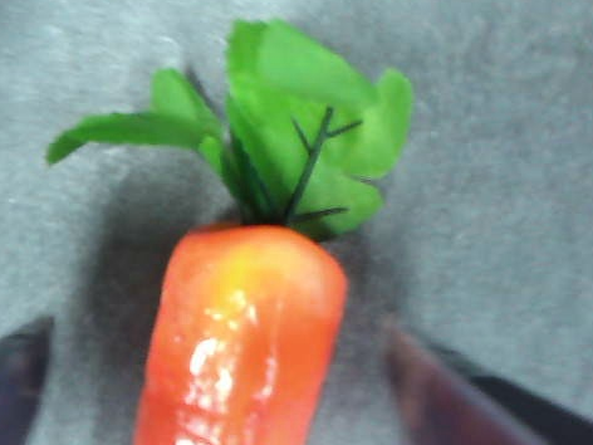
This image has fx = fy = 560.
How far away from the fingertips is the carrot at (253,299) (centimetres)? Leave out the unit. 2.9
